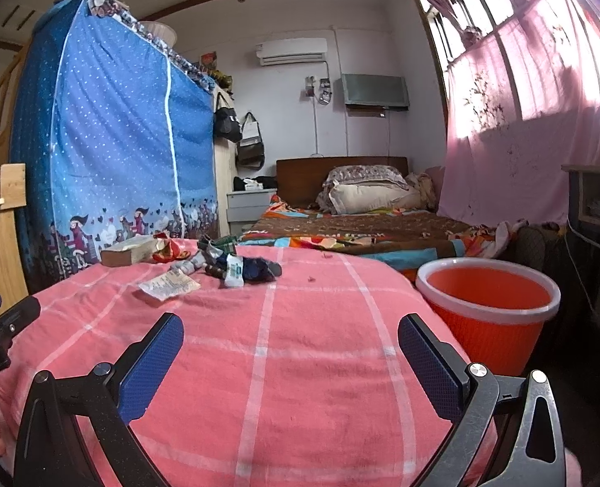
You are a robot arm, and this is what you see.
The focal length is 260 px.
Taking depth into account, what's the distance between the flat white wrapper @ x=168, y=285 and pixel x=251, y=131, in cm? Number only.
264

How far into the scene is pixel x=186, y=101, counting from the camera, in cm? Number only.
135

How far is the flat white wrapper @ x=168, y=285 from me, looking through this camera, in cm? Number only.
28

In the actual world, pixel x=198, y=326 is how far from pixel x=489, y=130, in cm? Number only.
172

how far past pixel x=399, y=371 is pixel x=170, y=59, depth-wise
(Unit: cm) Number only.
94

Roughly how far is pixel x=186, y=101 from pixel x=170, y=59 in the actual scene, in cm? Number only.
32

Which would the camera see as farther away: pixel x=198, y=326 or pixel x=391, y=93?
pixel x=391, y=93

